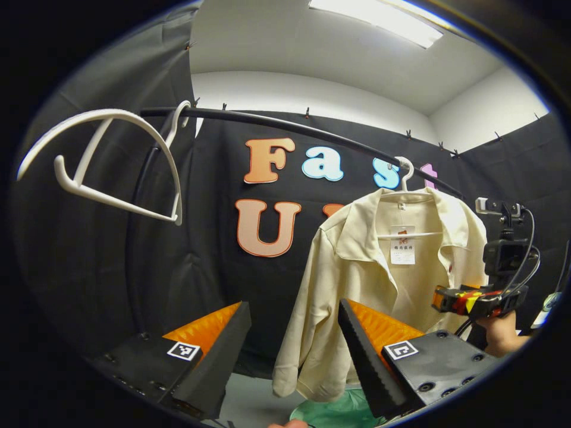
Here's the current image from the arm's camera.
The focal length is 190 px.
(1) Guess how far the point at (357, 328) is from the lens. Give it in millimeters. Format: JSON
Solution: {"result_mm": 94}
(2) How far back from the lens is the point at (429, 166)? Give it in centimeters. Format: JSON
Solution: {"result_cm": 99.3}
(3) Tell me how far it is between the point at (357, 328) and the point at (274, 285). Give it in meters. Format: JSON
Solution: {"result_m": 0.822}
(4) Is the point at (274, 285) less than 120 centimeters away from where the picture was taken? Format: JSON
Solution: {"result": true}
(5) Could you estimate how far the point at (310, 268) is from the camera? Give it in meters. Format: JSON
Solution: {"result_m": 0.395}
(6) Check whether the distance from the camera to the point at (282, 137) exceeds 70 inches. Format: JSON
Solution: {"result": false}
